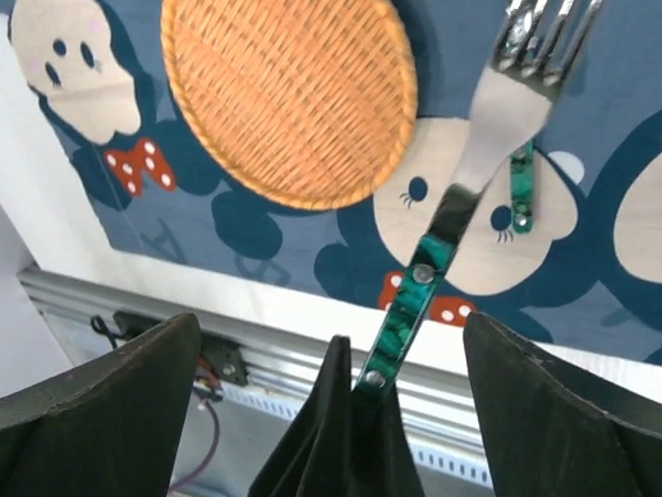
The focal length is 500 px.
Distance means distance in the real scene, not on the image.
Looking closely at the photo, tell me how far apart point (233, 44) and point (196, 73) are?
37 mm

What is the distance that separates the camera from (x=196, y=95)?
351 millimetres

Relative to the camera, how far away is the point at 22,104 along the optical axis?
48.2 centimetres

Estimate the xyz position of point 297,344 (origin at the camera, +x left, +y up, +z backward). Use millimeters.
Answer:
(34, -98, -511)

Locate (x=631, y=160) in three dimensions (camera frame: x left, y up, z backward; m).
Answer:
(-0.157, 0.046, -0.256)

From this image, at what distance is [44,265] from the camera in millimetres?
679

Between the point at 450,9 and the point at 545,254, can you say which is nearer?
the point at 450,9

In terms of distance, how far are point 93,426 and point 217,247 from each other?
39.1cm

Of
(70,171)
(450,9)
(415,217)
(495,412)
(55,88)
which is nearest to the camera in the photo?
(495,412)

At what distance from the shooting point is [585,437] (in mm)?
76

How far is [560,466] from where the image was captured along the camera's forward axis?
0.276 ft

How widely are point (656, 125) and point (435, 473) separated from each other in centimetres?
41.4

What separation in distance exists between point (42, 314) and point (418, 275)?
784 mm

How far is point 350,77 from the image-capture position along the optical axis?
29.6 cm

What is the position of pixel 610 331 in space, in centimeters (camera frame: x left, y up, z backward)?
(-18.4, -5.5, -32.3)

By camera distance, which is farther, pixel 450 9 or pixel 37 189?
pixel 37 189

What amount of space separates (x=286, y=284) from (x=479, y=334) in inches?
13.08

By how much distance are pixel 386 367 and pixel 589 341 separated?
0.729 ft

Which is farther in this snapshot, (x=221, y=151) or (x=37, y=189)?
(x=37, y=189)

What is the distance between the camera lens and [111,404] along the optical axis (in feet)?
0.299

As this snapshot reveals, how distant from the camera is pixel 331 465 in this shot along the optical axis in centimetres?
16.5

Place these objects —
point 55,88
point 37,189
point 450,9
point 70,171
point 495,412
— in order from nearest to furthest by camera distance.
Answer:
point 495,412 < point 450,9 < point 55,88 < point 70,171 < point 37,189

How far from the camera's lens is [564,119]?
10.25 inches
